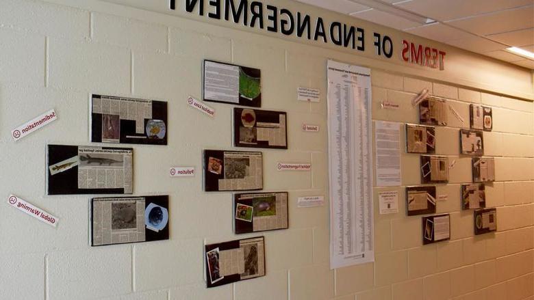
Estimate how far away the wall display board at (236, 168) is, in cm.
257.6
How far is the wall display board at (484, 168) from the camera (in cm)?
423.0
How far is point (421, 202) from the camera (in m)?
3.646
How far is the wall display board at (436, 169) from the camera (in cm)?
377.7
